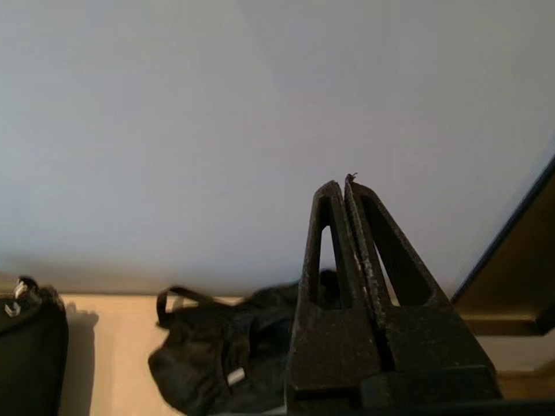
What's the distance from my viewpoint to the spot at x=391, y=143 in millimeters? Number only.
461
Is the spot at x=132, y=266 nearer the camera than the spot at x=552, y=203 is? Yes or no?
No.
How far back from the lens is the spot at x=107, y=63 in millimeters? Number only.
403
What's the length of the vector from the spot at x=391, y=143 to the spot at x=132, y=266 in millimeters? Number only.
554
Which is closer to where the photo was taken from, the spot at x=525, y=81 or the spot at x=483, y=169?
spot at x=525, y=81
